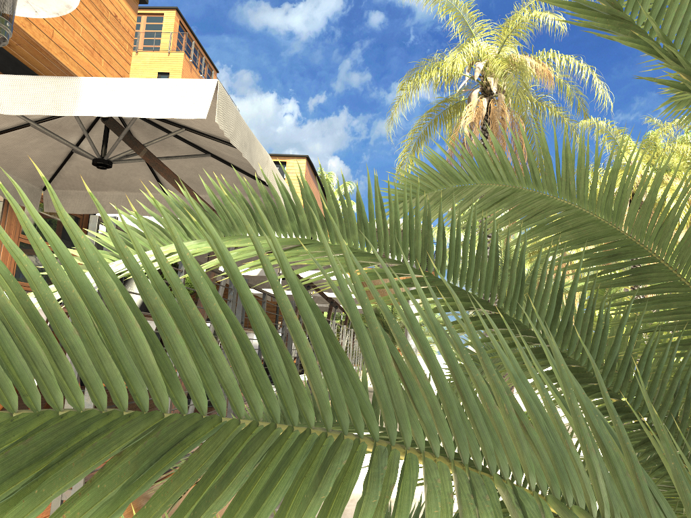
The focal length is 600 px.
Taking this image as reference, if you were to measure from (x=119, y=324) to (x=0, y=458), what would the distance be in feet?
0.59

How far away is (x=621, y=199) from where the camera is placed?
6.66ft

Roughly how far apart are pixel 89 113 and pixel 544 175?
2179 mm

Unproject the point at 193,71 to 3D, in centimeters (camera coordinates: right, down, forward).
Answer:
(-821, -953, 3229)

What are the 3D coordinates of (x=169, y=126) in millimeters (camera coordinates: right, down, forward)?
(-1291, -890, 4393)

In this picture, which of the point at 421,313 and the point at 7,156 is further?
the point at 7,156

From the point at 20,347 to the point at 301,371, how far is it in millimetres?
11712

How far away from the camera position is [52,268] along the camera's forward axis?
0.60m

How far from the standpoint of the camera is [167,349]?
0.58m

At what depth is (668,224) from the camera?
1.88m

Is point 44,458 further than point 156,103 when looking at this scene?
No

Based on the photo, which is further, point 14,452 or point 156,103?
point 156,103

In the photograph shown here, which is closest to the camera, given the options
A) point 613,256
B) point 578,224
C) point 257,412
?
point 257,412

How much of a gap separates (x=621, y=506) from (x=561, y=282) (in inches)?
36.9

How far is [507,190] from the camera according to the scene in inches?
96.1

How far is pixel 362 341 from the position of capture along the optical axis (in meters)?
0.67

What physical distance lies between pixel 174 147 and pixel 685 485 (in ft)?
14.7

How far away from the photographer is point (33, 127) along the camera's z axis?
430 centimetres

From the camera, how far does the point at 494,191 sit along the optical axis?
2489mm

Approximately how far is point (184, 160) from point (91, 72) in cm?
188

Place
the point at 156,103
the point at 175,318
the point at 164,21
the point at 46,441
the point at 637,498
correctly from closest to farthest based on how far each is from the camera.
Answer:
the point at 46,441
the point at 175,318
the point at 637,498
the point at 156,103
the point at 164,21

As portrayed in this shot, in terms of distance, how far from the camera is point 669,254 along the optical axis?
1.87m

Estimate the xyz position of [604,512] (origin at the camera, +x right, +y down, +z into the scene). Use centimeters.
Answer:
(29, 30, 68)
